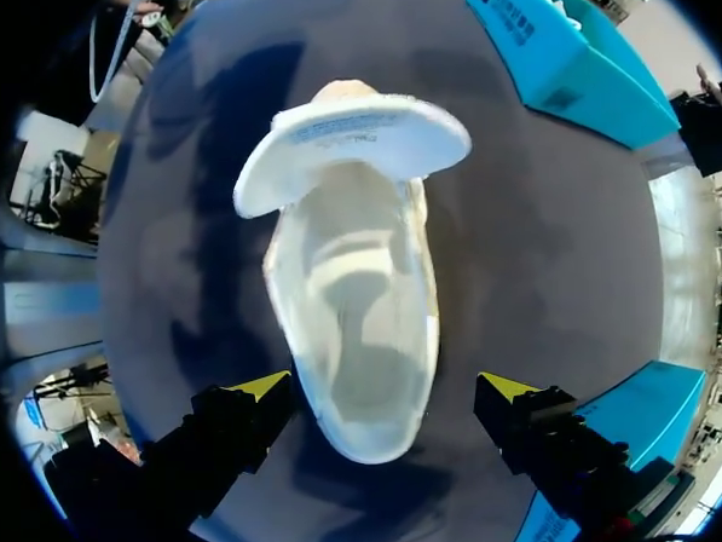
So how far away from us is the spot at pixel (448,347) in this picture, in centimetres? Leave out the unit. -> 22.0
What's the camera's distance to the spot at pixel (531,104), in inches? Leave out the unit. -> 8.7
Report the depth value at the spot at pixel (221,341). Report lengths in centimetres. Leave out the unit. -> 22.5
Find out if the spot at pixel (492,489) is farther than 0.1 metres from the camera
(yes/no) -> yes
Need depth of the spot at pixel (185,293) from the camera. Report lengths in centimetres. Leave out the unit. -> 22.9
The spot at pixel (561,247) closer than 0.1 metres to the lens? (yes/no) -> no
